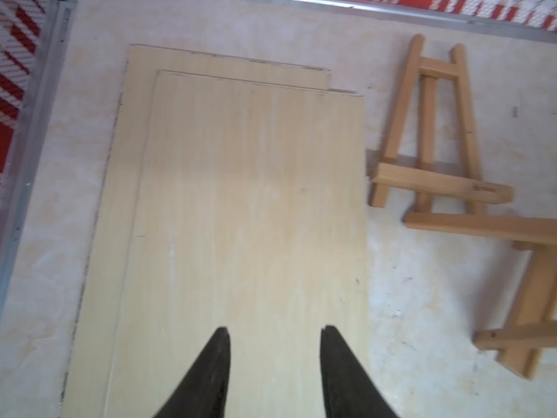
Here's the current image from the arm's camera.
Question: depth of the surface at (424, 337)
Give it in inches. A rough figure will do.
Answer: Approx. 13 inches

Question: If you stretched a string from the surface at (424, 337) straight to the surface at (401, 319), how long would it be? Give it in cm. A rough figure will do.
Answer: Approx. 4 centimetres

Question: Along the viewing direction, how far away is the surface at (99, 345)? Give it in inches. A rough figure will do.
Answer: Approx. 11 inches

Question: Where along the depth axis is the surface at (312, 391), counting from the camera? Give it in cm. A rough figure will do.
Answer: Approx. 30 centimetres

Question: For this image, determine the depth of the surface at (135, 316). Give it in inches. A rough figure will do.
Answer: Approx. 12 inches

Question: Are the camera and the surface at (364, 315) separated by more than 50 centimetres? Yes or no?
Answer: No

